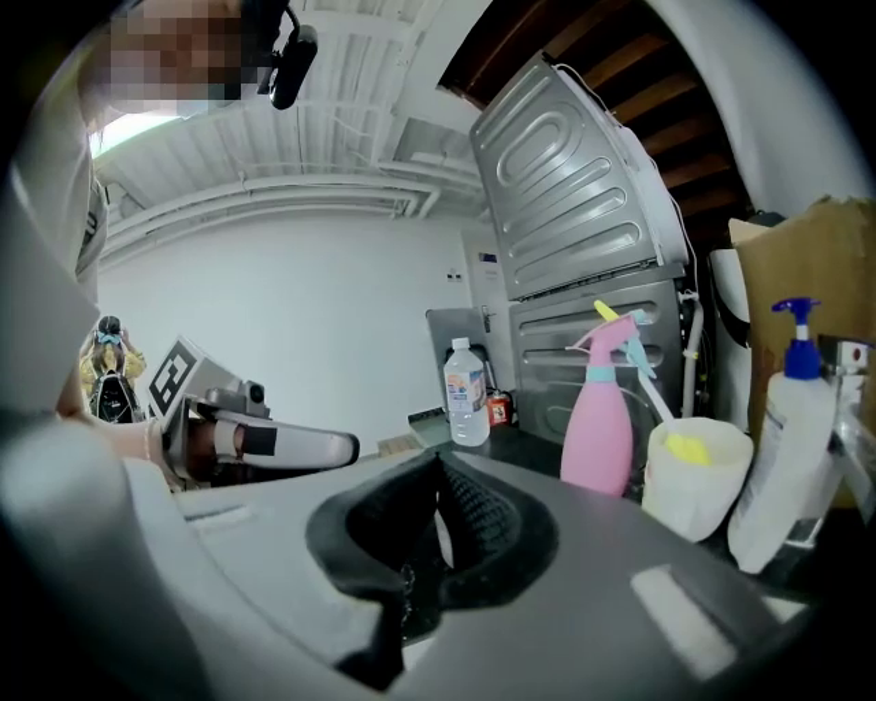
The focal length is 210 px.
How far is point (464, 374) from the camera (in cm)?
35.8
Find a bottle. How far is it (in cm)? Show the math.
Pixel: (466, 396)
Opposite edges: (445, 394), (484, 390)
Apparent span = √((484 - 445)² + (394 - 390)²) = 39 px
Physical span ≈ 7.3 cm
Depth = focal length · physical span / apparent span = 210 · 7.3 / 39 = 39.3 cm
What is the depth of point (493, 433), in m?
0.402
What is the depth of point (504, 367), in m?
2.542
